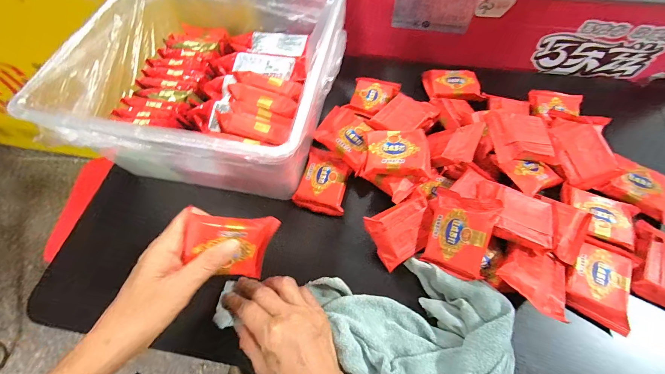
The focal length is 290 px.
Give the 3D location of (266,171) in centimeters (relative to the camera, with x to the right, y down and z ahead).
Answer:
(-7.1, -1.7, 31.5)

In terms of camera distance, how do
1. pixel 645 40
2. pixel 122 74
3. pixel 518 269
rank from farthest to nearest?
pixel 645 40, pixel 122 74, pixel 518 269

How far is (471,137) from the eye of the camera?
1.166 ft

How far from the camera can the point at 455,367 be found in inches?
10.93

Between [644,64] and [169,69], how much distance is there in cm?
73.8

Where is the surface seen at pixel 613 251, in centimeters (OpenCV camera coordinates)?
(31.1, 7.2, 32.4)

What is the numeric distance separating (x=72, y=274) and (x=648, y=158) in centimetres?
84.2

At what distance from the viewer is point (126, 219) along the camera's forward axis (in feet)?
1.332

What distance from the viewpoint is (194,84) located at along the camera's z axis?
40.4cm

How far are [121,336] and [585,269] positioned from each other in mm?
441

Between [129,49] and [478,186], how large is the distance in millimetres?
495

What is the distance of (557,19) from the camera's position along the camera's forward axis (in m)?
0.443

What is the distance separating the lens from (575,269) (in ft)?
1.037

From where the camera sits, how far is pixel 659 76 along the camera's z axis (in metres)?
0.471

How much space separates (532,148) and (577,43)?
266 mm

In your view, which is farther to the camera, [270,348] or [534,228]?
[534,228]

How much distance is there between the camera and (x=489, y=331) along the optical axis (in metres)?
0.271

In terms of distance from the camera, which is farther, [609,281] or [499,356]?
[609,281]

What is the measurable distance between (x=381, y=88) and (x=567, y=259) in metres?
0.325

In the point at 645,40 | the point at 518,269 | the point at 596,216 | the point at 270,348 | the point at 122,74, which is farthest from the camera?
the point at 645,40

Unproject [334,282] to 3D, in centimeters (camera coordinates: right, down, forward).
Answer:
(0.2, 10.4, 32.0)

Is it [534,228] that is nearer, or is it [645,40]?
[534,228]

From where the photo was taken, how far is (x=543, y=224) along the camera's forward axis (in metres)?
0.313
